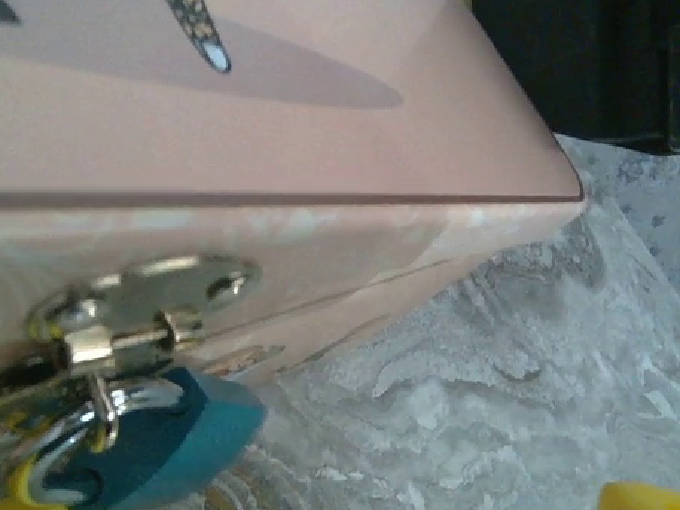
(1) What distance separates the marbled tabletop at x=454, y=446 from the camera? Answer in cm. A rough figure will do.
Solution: Close to 19 cm.
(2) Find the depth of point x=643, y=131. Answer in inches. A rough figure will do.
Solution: 6 in or so.
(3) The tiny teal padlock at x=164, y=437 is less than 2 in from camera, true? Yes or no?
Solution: no
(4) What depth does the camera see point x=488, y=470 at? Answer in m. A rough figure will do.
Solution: Depth: 0.20 m.
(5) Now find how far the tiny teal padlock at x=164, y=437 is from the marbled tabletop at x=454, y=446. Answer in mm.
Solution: Straight line: 141 mm.
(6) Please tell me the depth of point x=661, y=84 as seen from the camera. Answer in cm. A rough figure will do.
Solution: Maybe 14 cm.
